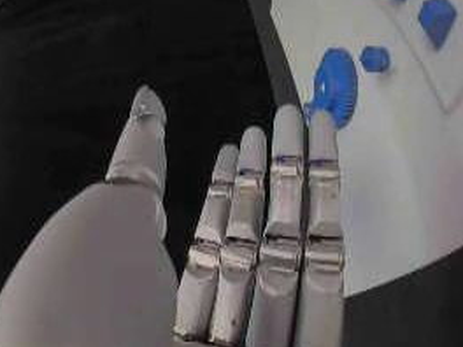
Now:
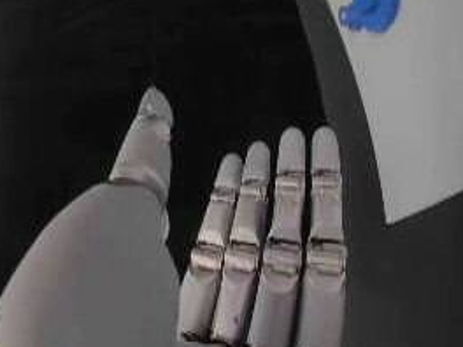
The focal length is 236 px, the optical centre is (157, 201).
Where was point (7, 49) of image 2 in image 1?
[4, 91]
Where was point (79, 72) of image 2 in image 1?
[68, 128]
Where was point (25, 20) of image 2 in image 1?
[23, 65]
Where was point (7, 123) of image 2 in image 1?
out of view
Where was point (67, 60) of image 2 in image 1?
[58, 114]
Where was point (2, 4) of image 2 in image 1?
[4, 45]
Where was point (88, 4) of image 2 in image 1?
[83, 61]
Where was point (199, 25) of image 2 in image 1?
[184, 95]
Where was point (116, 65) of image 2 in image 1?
[103, 127]
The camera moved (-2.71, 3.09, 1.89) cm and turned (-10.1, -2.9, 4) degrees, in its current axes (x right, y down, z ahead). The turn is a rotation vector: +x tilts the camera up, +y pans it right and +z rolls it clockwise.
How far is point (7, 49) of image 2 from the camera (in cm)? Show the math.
Same point in image 1: (4, 91)
Lens distortion: too large to triangulate
Depth ≈ 91.8 cm
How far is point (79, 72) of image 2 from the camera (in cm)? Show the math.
Same point in image 1: (68, 128)
Lens distortion: too large to triangulate
Depth ≈ 72.7 cm
